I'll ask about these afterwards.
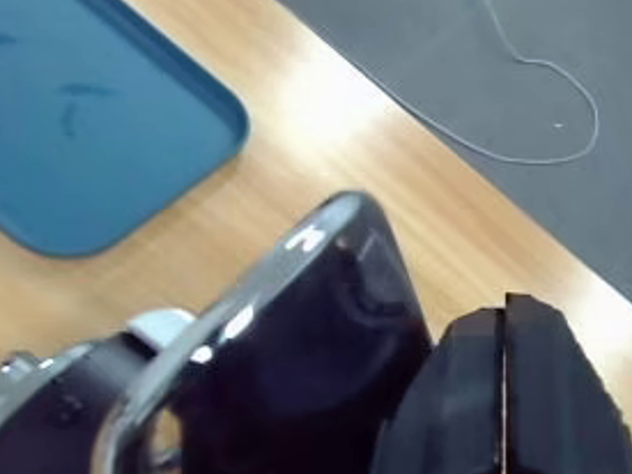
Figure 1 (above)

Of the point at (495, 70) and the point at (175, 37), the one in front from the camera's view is the point at (175, 37).
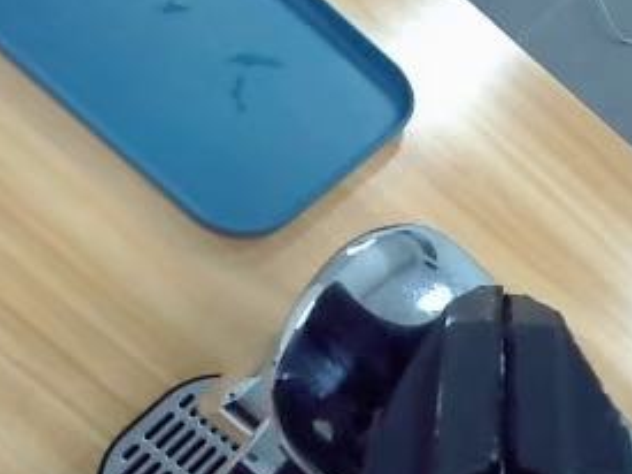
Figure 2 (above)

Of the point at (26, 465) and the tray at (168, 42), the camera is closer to the point at (26, 465).
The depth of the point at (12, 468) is 31.8 centimeters.
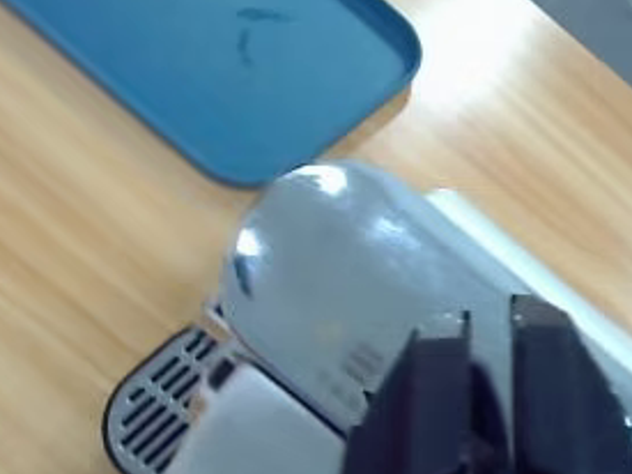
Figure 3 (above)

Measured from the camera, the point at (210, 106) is 41.5 centimeters away.
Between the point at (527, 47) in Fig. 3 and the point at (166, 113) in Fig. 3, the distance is 24.2 centimeters.
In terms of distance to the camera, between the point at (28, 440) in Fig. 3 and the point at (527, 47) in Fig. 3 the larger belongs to the point at (527, 47) in Fig. 3.
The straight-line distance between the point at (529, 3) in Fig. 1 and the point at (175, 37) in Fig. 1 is 163.2 centimeters.
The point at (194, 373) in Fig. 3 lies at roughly 31.5 centimeters from the camera.
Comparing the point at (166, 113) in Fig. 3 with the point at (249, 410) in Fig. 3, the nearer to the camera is the point at (249, 410) in Fig. 3.
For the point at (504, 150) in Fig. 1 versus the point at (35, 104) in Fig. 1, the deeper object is the point at (504, 150) in Fig. 1.
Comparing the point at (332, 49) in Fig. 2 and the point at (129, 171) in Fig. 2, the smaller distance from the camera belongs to the point at (129, 171) in Fig. 2.
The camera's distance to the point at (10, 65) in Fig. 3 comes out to 41.3 centimeters.
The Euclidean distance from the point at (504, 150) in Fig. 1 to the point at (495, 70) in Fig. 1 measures 24.4 centimeters.
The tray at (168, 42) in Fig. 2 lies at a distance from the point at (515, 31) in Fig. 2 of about 133.8 centimeters.
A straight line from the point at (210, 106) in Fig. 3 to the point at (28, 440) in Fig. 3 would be 19.7 centimeters long.
